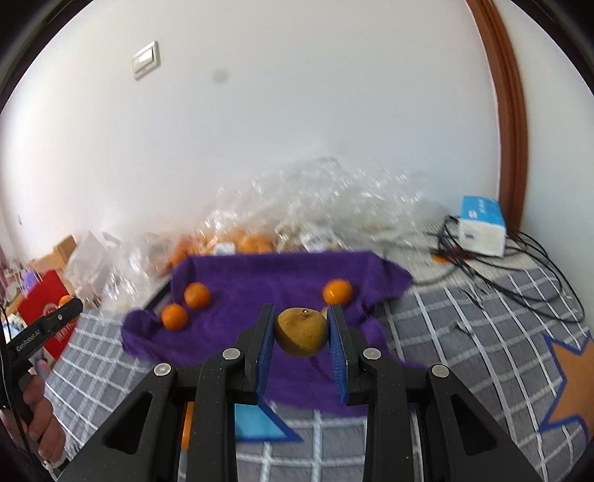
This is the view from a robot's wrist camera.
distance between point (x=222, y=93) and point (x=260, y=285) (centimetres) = 38.5
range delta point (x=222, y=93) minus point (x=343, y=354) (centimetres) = 28.1
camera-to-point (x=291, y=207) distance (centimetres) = 41.8
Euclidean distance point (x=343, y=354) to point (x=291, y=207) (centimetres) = 36.1
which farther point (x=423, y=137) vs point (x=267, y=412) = point (x=423, y=137)
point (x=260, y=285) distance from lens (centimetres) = 33.7
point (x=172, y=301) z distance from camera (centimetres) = 31.9
